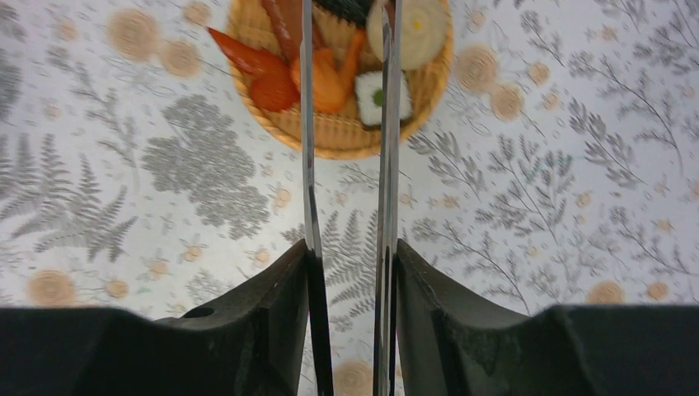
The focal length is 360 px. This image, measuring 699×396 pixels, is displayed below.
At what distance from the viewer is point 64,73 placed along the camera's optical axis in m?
0.291

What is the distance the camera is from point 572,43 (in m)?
0.312

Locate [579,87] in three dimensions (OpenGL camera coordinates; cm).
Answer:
(20.5, 10.3, -31.9)

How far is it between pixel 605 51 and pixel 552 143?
0.091 metres

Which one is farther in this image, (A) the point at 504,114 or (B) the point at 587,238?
(B) the point at 587,238

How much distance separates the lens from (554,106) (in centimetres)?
32.0

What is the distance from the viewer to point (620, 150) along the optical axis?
0.330m

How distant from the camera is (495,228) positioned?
0.335 m

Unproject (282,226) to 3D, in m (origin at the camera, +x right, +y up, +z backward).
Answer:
(-0.064, -0.022, -0.323)

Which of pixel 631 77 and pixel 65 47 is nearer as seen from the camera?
pixel 65 47

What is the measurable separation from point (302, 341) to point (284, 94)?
206 mm

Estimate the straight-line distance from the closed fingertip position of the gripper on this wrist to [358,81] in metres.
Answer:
0.169

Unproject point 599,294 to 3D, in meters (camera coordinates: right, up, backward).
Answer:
(0.247, -0.092, -0.353)

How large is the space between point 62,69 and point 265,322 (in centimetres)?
33.9

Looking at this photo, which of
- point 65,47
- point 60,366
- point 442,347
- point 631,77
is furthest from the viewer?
point 631,77

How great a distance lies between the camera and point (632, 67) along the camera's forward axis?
318mm

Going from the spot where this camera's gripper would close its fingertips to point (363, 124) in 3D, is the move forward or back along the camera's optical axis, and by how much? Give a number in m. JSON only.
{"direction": "forward", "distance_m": 0.129}

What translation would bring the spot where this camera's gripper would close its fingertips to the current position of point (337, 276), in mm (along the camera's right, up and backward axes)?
(-14, -52, -185)

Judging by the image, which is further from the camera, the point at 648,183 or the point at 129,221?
the point at 648,183

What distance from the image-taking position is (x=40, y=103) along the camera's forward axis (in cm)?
29.4

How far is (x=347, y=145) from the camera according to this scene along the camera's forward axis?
29.6 cm

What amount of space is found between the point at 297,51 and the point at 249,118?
0.233 feet

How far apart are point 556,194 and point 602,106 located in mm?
89

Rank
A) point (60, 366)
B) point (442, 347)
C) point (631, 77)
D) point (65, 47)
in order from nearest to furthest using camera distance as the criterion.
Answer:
point (60, 366) → point (442, 347) → point (65, 47) → point (631, 77)

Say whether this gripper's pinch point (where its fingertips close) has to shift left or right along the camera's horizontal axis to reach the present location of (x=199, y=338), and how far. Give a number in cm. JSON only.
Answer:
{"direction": "left", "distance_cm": 1.8}

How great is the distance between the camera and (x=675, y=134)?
13.04 inches

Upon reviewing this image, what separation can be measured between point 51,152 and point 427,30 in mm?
324
